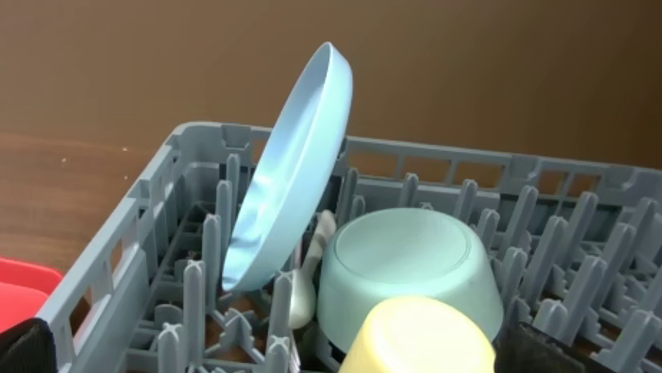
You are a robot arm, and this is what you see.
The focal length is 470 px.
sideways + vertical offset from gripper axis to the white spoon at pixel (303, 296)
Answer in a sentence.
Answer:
The sideways and vertical offset from the gripper's axis to the white spoon at pixel (303, 296) is 0.6 in to the right and 5.0 in down.
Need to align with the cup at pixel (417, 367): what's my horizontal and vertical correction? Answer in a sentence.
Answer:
Aiming the tool tip at the cup at pixel (417, 367) without moving forward requires 2.2 in to the right and 2.9 in down.
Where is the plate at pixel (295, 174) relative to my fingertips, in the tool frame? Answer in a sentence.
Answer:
Measured from the fingertips in the end effector's frame, the plate at pixel (295, 174) lies 0.4 in to the right, 1.2 in down and 5.8 in forward.
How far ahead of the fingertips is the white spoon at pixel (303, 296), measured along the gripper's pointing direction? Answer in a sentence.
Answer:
The approach depth from the fingertips to the white spoon at pixel (303, 296) is about 6.7 in.
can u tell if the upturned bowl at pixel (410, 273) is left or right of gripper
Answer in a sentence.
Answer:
In the photo, the upturned bowl at pixel (410, 273) is found to the right of the gripper.
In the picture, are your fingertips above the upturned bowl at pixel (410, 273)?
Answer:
No.
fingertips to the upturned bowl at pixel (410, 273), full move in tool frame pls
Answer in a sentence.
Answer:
In the gripper's own frame, the offset from the fingertips to the upturned bowl at pixel (410, 273) is 3.0 in to the right, 3.5 in down and 5.7 in forward.
